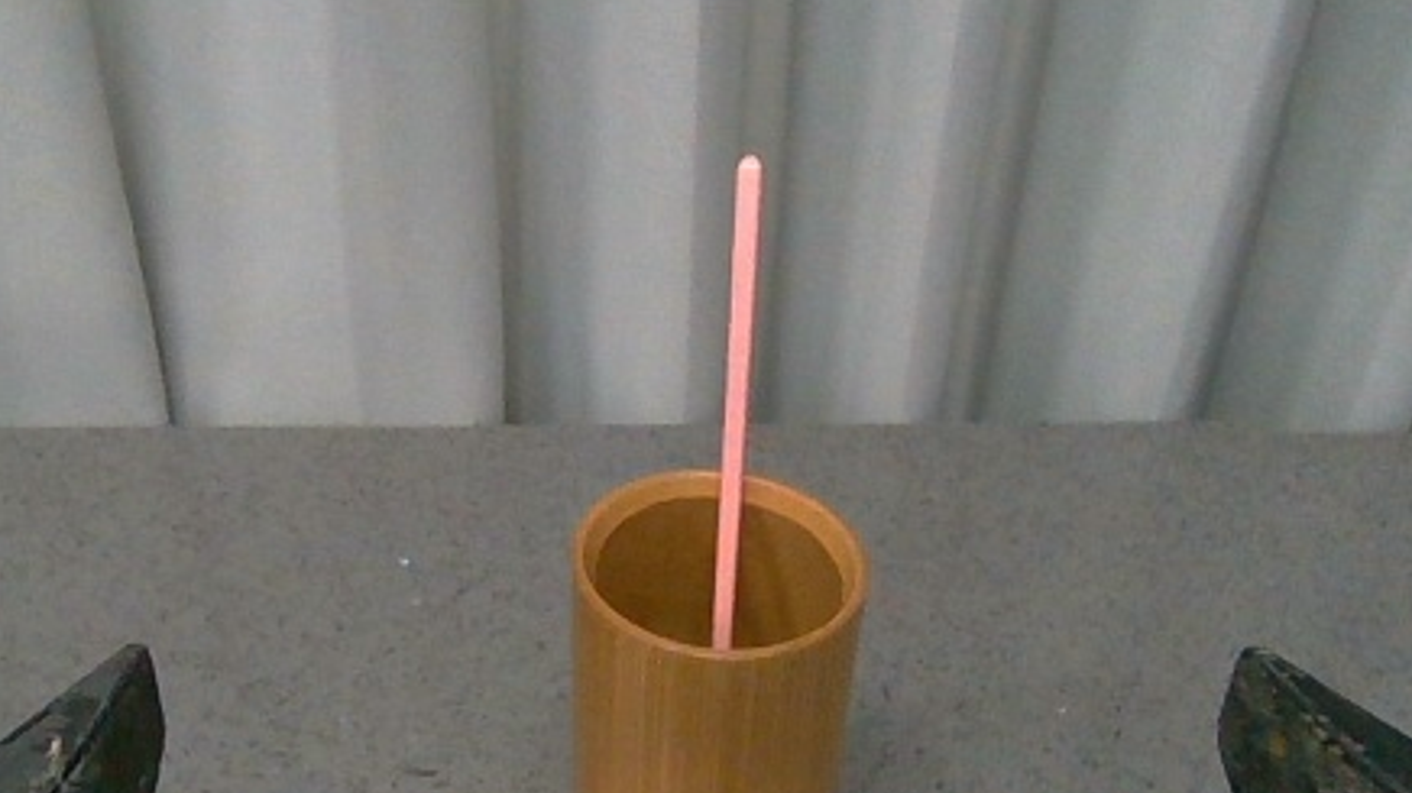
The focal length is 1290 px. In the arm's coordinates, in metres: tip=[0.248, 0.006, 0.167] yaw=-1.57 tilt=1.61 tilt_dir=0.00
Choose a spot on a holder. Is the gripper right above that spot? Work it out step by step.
Holder: at (714, 716)
Spot straight below the gripper: below the picture
Gap right in the picture ≈ 0.026 m
Gap up in the picture ≈ 0.179 m
Picture right, in the arm's axes = (cos(yaw), sin(yaw)) = (cos(-1.57), sin(-1.57)) = (0.001, -1.000)
Picture up, in the arm's axes = (-sin(yaw), cos(yaw)) = (1.000, 0.001)
Move = gap right × picture right + gap up × picture up = 0.026 × (0.001, -1.000) + 0.179 × (1.000, 0.001) = (0.179, -0.026) m
New position = tip + move = (0.248, 0.006) + (0.179, -0.026) = (0.427, -0.020) m
Distance to move = √(0.179² + (-0.026)²) = 0.181 m
Lined up (within 0.02 m)? 0.181 ≥ 0.02, so no
